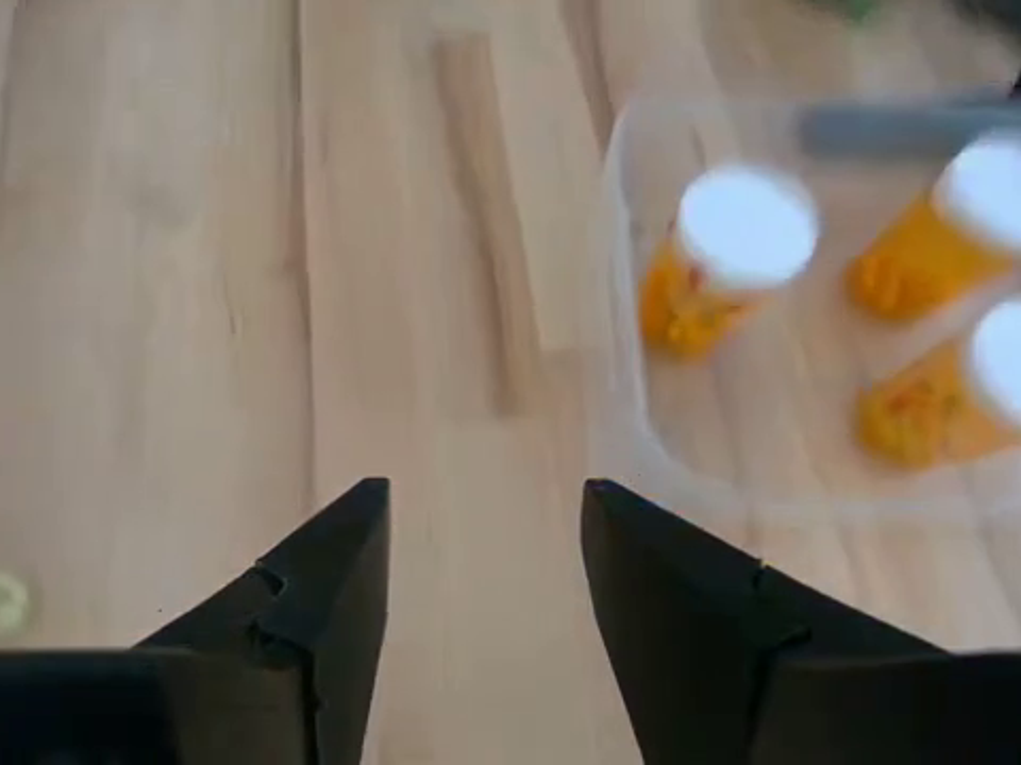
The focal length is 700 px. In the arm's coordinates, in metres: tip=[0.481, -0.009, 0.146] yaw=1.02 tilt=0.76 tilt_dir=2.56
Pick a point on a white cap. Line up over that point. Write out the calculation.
White cap: at (747, 226)
Going straight down, the gripper lands at: (449, 605)
Offset right in the picture: about 0.094 m
Offset up in the picture: about 0.112 m
Picture right, in the arm's axes = (cos(yaw), sin(yaw)) = (cos(1.02), sin(1.02)) = (0.523, 0.852)
Picture up, in the arm's axes = (-sin(yaw), cos(yaw)) = (-0.852, 0.523)
Move = offset right * picture right + offset up * picture up = 0.094 * (0.523, 0.852) + 0.112 * (-0.852, 0.523) = (-0.046, 0.139) m
Target = tip + move = (0.481, -0.009) + (-0.046, 0.139) = (0.435, 0.130) m
Distance to move = sqrt((-0.046)^2 + 0.139^2) = 0.146 m
Already lined up (within 0.02 m)? 0.146 >= 0.02, so no
